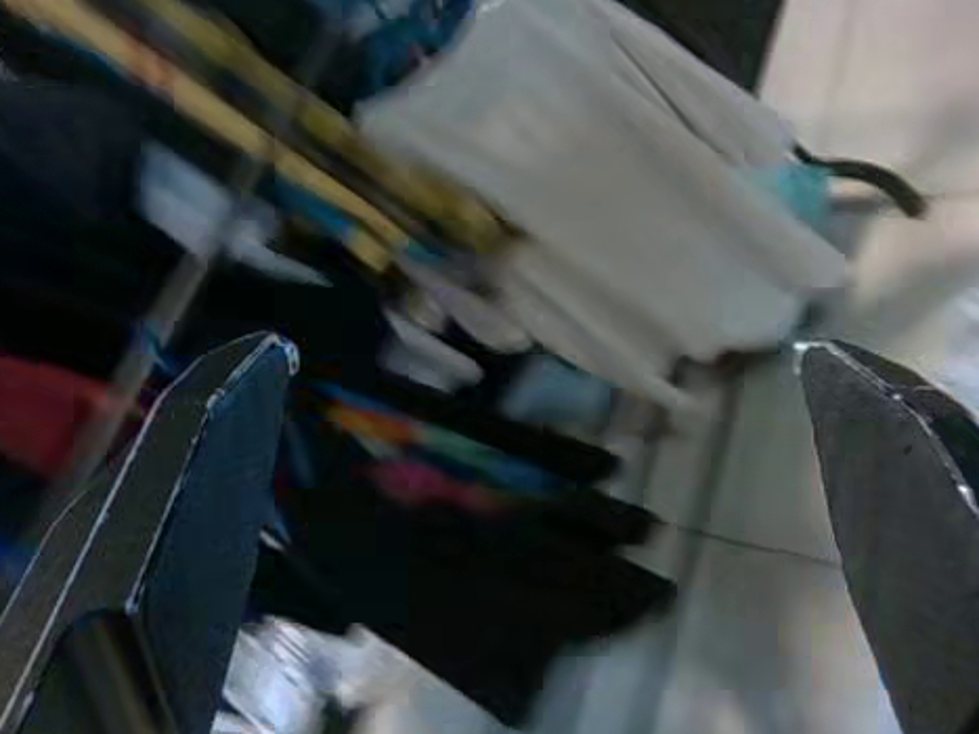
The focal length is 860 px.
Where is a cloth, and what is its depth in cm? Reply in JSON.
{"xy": [604, 139], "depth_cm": 97.0}
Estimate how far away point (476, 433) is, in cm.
90.3
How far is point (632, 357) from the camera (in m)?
1.110
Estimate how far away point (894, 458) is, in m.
0.088
